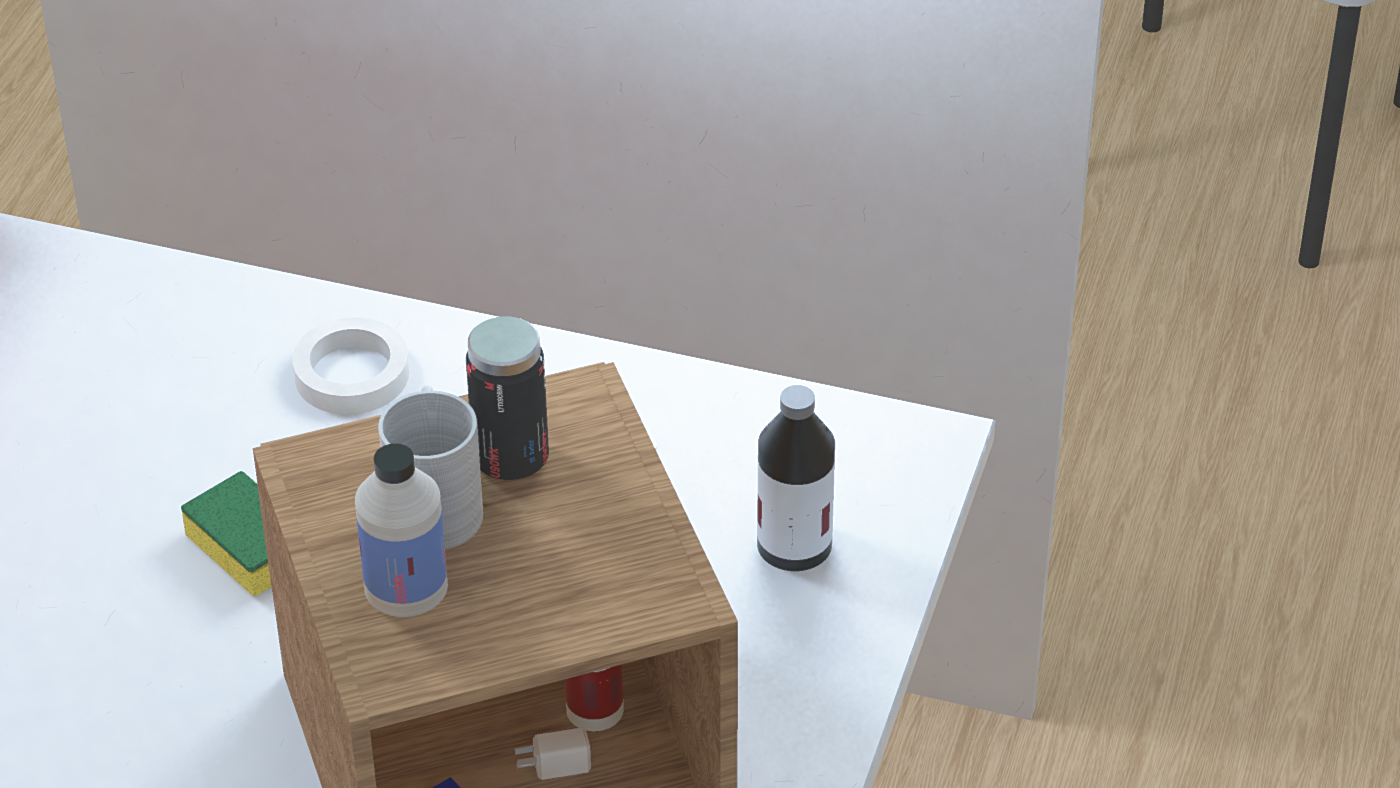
> Quick one: depth of the plug at x=558, y=754?
Approximately 2.75 meters
> Quick one: depth of the jar at x=508, y=397?
Approximately 2.59 meters
> Quick one: depth of the sponge at x=231, y=530?
Approximately 2.95 meters
> Quick one: depth of the bottle at x=401, y=535?
Approximately 2.49 meters
> Quick one: depth of the surface at x=212, y=386?
Approximately 3.14 meters
> Quick one: depth of the surface at x=419, y=781?
Approximately 2.77 meters
> Which one's nearer, the surface at x=349, y=643 or the surface at x=747, y=168?
The surface at x=349, y=643
